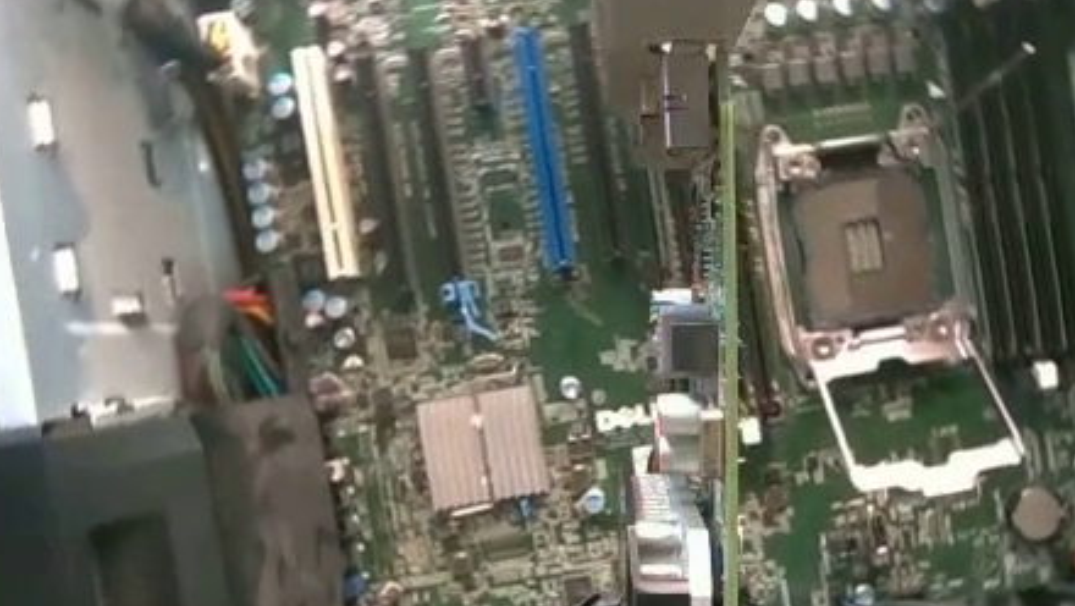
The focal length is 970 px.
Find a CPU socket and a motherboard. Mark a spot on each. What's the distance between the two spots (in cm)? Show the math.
CPU socket: pixel (856, 216), depth ≈ 37.2 cm
Motherboard: pixel (470, 248), depth ≈ 36.9 cm
Offset across the image ≈ 14.9 cm
Depth offset = 37.2 - 36.9 = 0.3 cm
Total distance = √(offset across the image² + depth offset²) = √(14.9² + 0.3²) = 14.9 cm
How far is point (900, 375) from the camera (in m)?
0.376
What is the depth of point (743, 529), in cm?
37.5
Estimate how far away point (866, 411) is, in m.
0.376
